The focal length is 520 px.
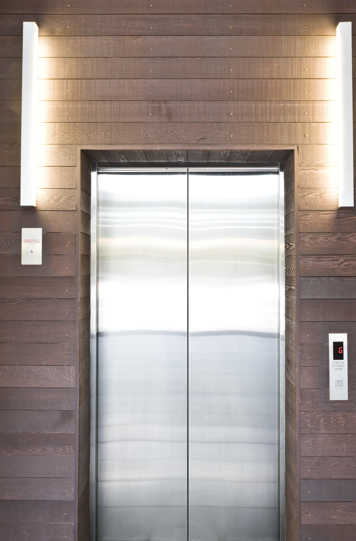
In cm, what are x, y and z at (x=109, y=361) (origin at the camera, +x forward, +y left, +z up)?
(304, 41, -54)

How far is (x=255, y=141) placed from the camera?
2725 mm

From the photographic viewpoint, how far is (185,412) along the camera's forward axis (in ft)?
9.90

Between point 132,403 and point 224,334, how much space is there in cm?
68

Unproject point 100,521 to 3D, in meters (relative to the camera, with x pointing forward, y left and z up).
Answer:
(2.98, 0.46, -1.49)

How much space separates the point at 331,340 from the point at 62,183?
1614 millimetres

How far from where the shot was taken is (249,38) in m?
2.76

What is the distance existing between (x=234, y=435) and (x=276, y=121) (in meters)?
1.78

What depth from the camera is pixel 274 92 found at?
274cm

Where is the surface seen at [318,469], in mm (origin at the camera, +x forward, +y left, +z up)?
(2586, -723, -1027)

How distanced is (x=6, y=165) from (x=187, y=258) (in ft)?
3.65

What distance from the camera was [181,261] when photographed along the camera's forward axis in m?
3.08

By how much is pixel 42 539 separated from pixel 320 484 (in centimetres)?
146

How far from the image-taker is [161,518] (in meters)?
2.98

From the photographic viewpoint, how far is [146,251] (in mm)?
3086

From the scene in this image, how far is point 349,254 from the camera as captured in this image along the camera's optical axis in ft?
8.75

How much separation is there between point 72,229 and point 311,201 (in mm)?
1251

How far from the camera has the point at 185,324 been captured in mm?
3052
